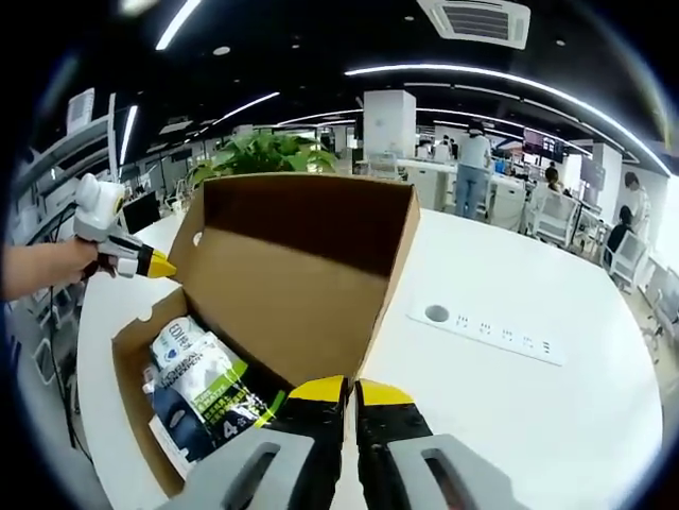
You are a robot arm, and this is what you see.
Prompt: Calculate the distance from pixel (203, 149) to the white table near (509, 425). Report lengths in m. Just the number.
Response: 7.246

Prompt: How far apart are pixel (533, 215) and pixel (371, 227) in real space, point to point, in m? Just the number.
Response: 2.764

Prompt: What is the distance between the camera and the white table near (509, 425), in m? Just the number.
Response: 0.169

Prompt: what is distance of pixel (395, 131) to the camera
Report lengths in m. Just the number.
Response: 4.372

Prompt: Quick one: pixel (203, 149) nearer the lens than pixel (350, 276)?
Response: Nope

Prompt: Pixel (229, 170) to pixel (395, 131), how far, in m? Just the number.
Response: 5.172

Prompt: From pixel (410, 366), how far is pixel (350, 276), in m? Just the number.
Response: 0.172

